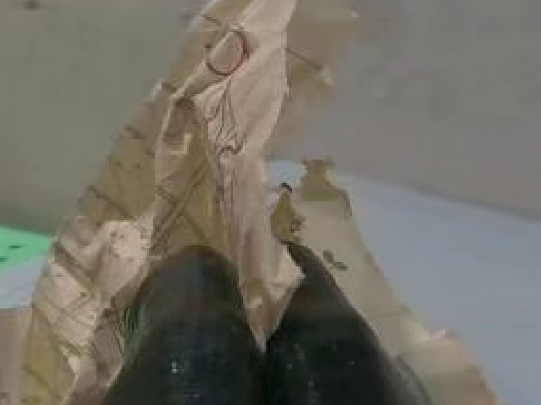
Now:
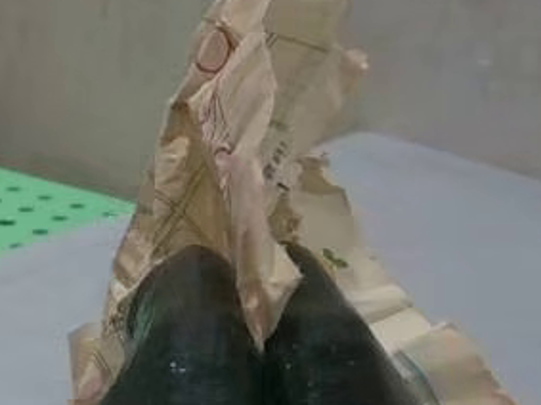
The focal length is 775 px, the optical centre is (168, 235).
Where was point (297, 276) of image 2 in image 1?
on the gripper
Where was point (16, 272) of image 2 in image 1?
out of view
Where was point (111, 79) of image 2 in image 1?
[41, 123]
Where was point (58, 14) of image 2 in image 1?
out of view
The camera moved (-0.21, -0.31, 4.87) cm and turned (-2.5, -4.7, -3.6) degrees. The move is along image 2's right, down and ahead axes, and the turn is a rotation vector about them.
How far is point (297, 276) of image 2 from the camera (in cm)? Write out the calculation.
Same point in image 1: it moves with the camera, so can't triangulate
Estimated depth ≈ 7.9 cm
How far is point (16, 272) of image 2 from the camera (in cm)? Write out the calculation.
Same point in image 1: out of view, so can't triangulate
Estimated depth ≈ 38.1 cm
